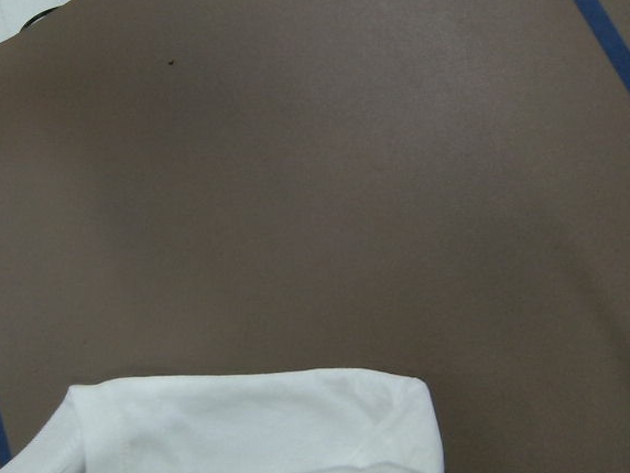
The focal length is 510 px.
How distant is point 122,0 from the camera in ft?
1.062

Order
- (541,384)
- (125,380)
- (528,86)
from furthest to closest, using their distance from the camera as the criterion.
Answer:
(125,380) → (528,86) → (541,384)

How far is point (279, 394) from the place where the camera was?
10.23 inches

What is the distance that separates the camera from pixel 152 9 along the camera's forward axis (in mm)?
317

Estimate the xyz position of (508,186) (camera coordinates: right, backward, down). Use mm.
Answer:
(95, -250, -24)

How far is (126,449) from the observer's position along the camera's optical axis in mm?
273

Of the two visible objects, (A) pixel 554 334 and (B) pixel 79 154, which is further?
(B) pixel 79 154

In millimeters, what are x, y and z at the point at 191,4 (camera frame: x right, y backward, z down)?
(-75, -311, -141)

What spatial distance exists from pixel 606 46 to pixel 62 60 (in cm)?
31.6

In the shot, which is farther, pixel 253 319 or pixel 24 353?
pixel 24 353

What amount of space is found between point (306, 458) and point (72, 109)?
250mm

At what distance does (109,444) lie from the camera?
10.85 inches

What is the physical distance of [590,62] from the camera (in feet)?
0.820

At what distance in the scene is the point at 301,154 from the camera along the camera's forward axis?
27.8 centimetres

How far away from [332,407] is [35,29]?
30.7cm

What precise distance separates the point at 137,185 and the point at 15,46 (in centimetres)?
14.0

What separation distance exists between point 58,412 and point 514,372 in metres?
0.245

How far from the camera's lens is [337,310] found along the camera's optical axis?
0.853ft

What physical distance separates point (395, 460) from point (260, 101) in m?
0.200

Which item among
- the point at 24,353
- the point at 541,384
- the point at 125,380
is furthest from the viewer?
the point at 24,353

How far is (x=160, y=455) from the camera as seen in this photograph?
0.268m

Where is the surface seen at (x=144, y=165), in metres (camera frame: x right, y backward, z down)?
(-0.101, -0.301, -0.042)

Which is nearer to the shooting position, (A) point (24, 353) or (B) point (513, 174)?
(B) point (513, 174)
